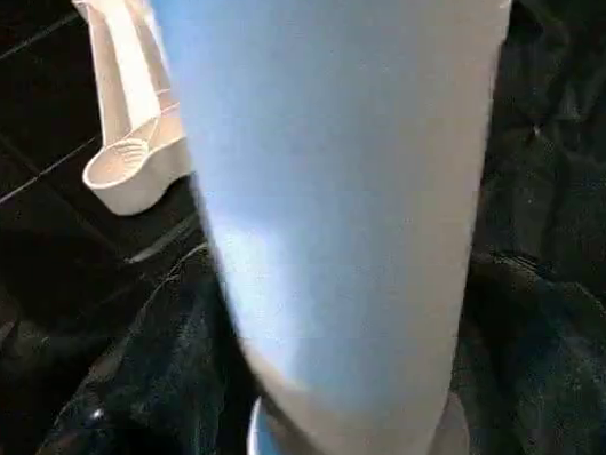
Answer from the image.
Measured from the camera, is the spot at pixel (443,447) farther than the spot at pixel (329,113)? yep
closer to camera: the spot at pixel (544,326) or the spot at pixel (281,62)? Should be the spot at pixel (281,62).
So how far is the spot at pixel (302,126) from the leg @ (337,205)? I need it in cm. About 1.0cm apart.
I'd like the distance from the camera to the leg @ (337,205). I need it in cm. Roughly 5.2cm.
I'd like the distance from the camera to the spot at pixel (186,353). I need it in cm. About 6.5cm from the camera.
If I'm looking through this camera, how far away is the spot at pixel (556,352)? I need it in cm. Somewhere near 6.5cm.
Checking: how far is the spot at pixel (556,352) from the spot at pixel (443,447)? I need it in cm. Roughly 3.2cm in a straight line.
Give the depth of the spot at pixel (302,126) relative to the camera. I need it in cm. That's 4.8cm.
